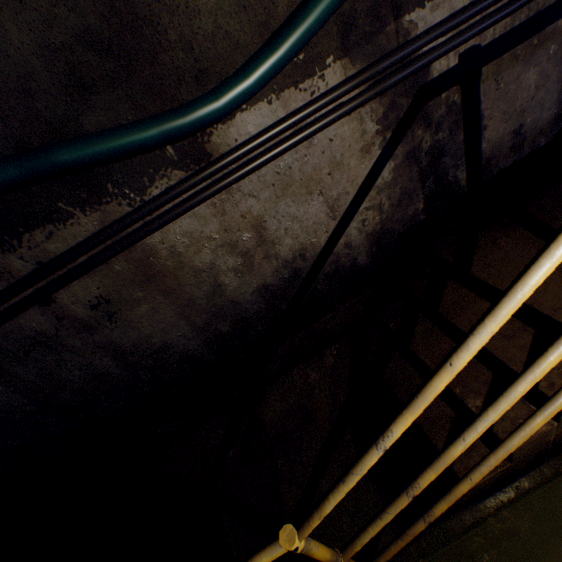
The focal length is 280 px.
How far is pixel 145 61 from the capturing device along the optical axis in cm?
130

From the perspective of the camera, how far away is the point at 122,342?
202cm

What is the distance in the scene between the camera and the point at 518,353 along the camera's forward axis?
1.44 metres

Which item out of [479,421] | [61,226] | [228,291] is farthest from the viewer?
[228,291]

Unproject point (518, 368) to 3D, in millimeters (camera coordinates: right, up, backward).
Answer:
(1174, -432, -1389)

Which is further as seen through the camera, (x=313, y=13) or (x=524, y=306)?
(x=524, y=306)

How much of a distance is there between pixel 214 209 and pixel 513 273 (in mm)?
1774

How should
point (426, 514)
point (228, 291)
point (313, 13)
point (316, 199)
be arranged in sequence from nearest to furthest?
point (313, 13), point (426, 514), point (316, 199), point (228, 291)

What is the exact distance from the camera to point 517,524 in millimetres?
1572

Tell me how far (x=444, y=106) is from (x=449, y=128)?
16cm

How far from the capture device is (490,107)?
77.7 inches

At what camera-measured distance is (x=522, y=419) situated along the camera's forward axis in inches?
54.1

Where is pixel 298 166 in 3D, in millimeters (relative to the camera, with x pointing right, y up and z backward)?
(108, 723, -1772)

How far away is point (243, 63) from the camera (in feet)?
4.66

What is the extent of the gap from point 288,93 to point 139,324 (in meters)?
1.76

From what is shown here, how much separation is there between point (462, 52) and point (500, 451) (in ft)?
7.25

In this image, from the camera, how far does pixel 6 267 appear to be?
156cm

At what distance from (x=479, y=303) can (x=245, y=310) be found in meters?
1.57

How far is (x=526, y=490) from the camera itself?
157cm

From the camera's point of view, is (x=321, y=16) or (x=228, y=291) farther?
(x=228, y=291)

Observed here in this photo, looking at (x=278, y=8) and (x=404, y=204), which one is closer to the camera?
(x=278, y=8)

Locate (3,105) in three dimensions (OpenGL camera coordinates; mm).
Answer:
(-1212, 764, -1226)

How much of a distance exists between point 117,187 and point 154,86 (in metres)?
0.54
